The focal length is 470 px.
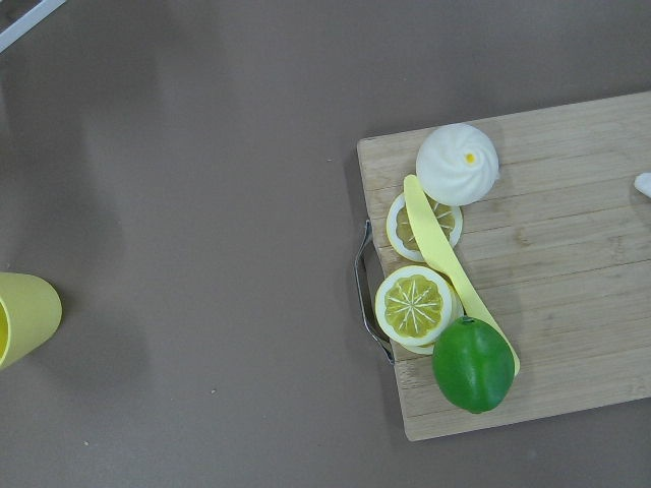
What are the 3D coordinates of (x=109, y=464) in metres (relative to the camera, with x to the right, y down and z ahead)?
(-0.171, 0.172, 0.373)

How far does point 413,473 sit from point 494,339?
0.449 feet

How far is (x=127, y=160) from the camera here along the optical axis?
1.237 ft

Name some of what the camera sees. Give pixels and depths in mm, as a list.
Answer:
- yellow cup (25, 316): 320 mm

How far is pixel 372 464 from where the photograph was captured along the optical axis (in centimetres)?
37.8

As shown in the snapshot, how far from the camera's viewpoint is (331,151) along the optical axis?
1.246 feet

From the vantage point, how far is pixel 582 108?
1.213 ft

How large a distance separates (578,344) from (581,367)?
1.8cm

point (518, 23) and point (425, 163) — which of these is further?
point (518, 23)

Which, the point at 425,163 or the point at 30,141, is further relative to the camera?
the point at 30,141

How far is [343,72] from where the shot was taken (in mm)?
380

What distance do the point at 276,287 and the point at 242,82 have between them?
0.166 m

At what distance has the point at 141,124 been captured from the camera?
378mm

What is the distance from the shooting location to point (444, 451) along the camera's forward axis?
1.243 ft

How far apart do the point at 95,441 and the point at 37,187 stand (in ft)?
0.679

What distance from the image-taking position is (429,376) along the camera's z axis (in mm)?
365

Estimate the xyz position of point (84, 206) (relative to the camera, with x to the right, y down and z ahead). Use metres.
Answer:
(-0.191, -0.032, 0.376)
